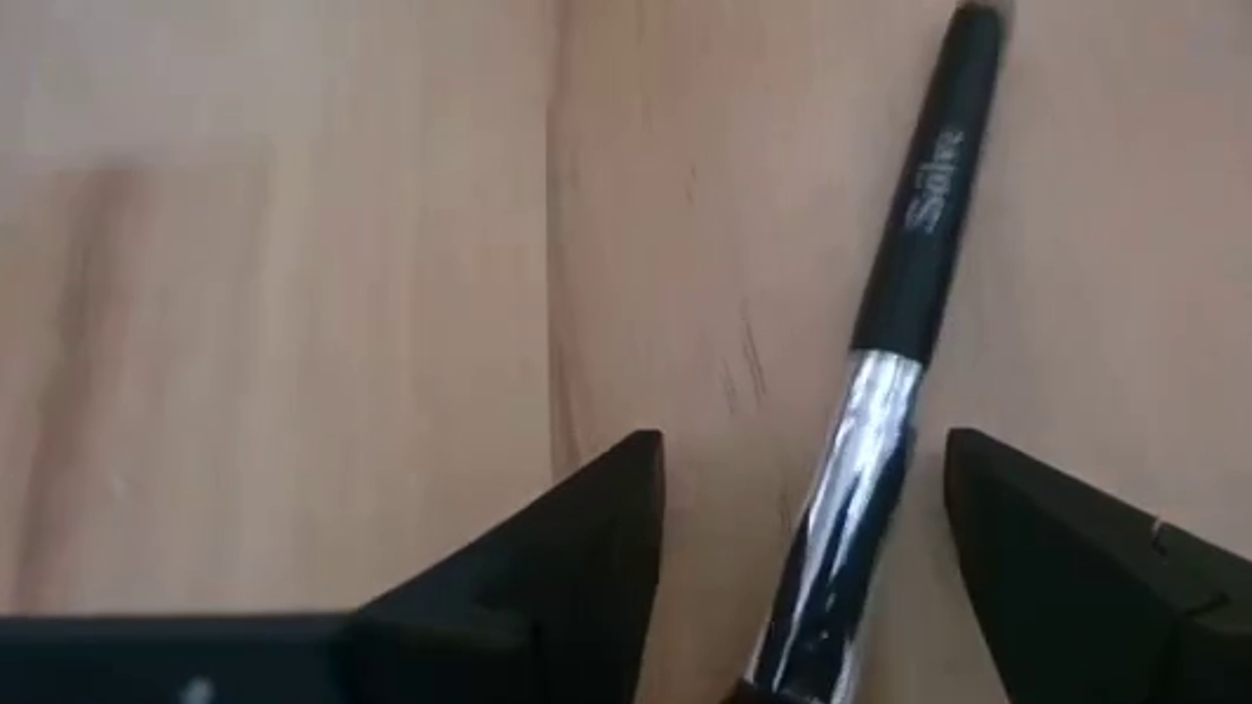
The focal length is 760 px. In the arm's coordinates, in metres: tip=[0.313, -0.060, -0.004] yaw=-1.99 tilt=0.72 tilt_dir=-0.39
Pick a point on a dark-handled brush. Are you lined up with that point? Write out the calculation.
Dark-handled brush: at (916, 236)
Where the gripper would land if it went straight down: (810, 469)
Offset right in the picture: about 0.018 m
Offset up in the picture: about 0.034 m
Picture right, in the arm's axes = (cos(yaw), sin(yaw)) = (cos(-1.99), sin(-1.99)) = (-0.407, -0.913)
Picture up, in the arm's axes = (-sin(yaw), cos(yaw)) = (0.913, -0.407)
Move = offset right * picture right + offset up * picture up = 0.018 * (-0.407, -0.913) + 0.034 * (0.913, -0.407) = (0.024, -0.030) m
Target = tip + move = (0.313, -0.060) + (0.024, -0.030) = (0.337, -0.090) m
Distance to move = sqrt(0.024^2 + (-0.030)^2) = 0.038 m
Lined up (within 0.02 m)? 0.038 >= 0.02, so no
